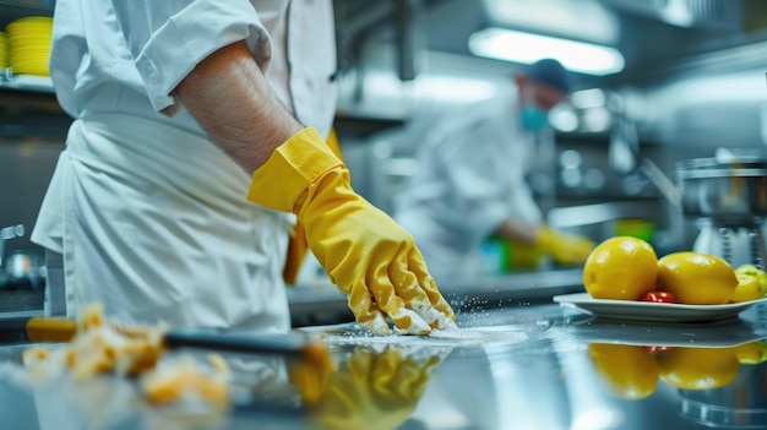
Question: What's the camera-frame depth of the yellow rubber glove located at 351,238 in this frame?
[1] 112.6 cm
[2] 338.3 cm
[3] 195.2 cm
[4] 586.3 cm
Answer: 1

